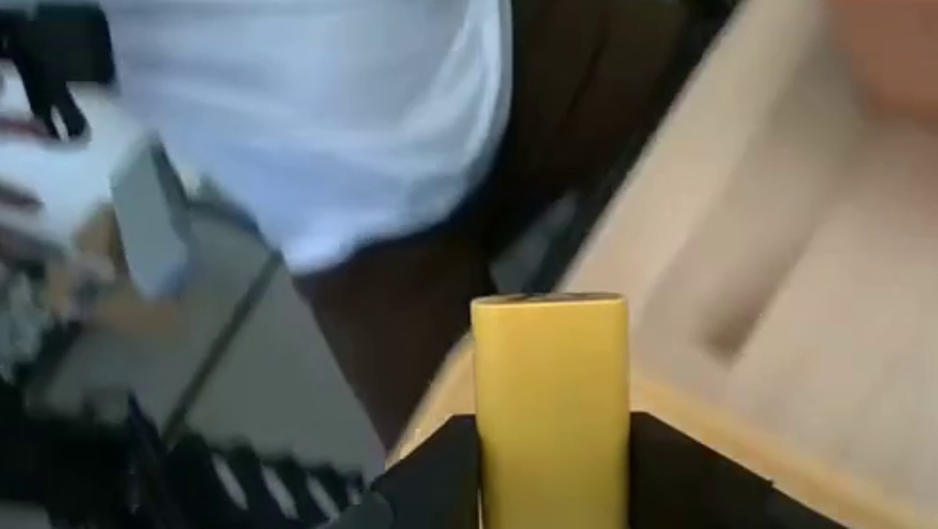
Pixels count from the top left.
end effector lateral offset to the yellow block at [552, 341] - left: 0.2 cm
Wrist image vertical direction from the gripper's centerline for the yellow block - up
